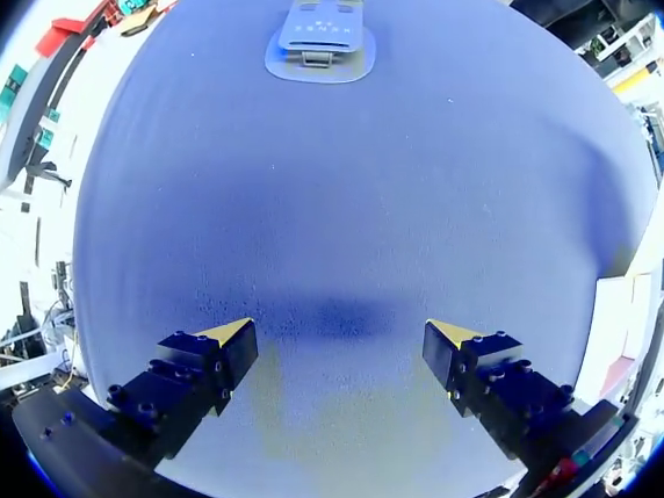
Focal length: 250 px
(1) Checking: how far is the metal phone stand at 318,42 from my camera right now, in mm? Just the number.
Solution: 121
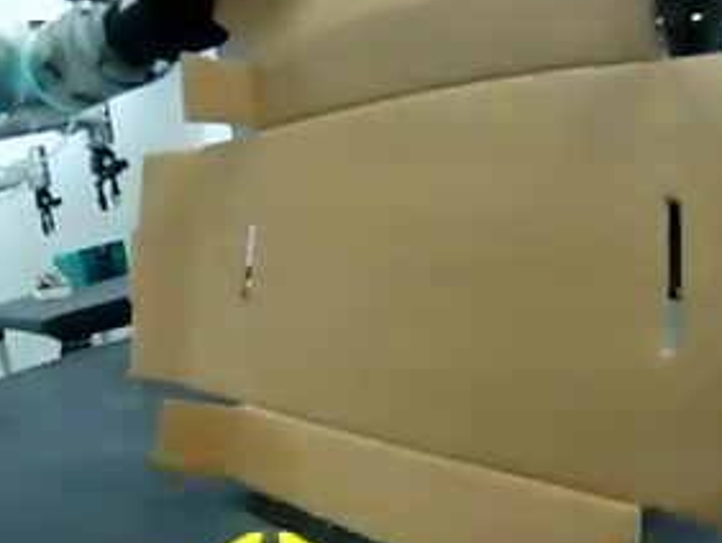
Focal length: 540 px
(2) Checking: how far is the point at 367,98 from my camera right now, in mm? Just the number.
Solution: 223
